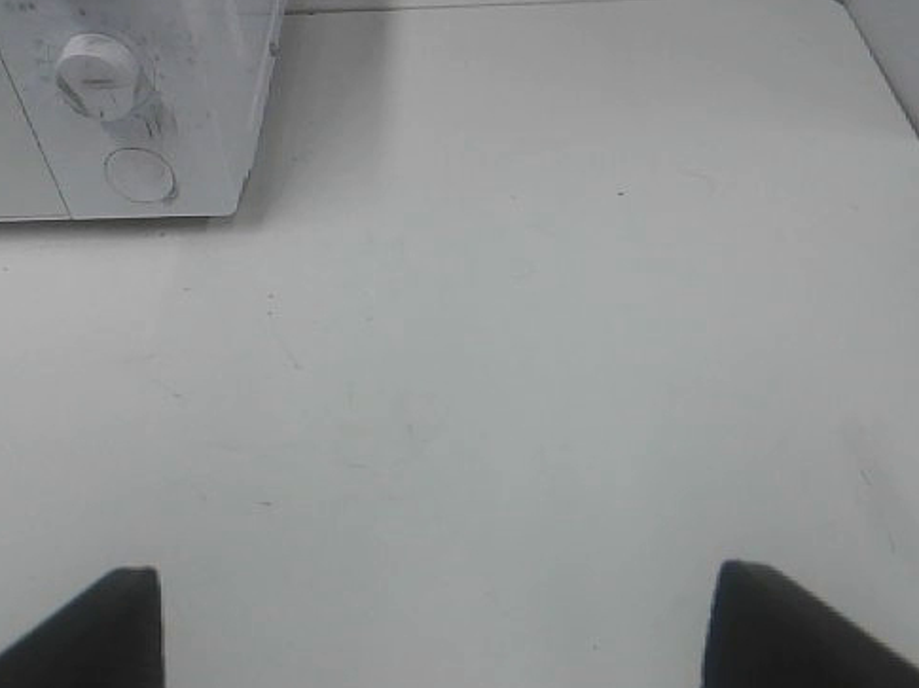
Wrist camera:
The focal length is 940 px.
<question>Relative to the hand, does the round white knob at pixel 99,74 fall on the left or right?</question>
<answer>Left, as far as I can tell.</answer>
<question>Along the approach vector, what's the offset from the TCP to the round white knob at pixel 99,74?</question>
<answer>The round white knob at pixel 99,74 is 0.36 m ahead.</answer>
